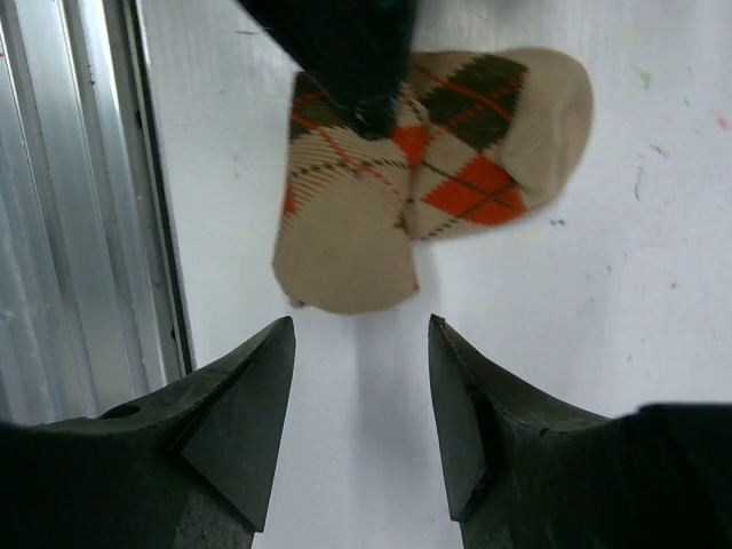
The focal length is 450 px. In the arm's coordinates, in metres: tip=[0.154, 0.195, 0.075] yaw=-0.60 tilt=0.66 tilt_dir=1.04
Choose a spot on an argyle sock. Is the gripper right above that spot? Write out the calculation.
Argyle sock: pixel (341, 262)
Going straight down, the gripper lands at: (361, 319)
Gap right in the picture: about -0.007 m
Gap up in the picture: about 0.019 m
Picture right, in the arm's axes = (cos(yaw), sin(yaw)) = (cos(-0.60), sin(-0.60)) = (0.825, -0.565)
Picture up, in the arm's axes = (-sin(yaw), cos(yaw)) = (0.565, 0.825)
Move = gap right * picture right + gap up * picture up = -0.007 * (0.825, -0.565) + 0.019 * (0.565, 0.825) = (0.005, 0.020) m
Goal = tip + move = (0.154, 0.195) + (0.005, 0.020) = (0.159, 0.215) m
Distance to move = sqrt(0.005^2 + 0.020^2) = 0.021 m
Lined up (within 0.02 m)? 0.021 >= 0.02, so no
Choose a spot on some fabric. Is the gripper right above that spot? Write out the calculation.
Fabric: pixel (486, 143)
Going straight down, the gripper lands at: (361, 319)
Gap right in the picture: about 0.046 m
Gap up in the picture: about 0.062 m
Picture right, in the arm's axes = (cos(yaw), sin(yaw)) = (cos(-0.60), sin(-0.60)) = (0.825, -0.565)
Picture up, in the arm's axes = (-sin(yaw), cos(yaw)) = (0.565, 0.825)
Move = gap right * picture right + gap up * picture up = 0.046 * (0.825, -0.565) + 0.062 * (0.565, 0.825) = (0.073, 0.025) m
Goal = tip + move = (0.154, 0.195) + (0.073, 0.025) = (0.227, 0.220) m
Distance to move = sqrt(0.073^2 + 0.025^2) = 0.077 m
Lined up (within 0.02 m)? 0.077 >= 0.02, so no
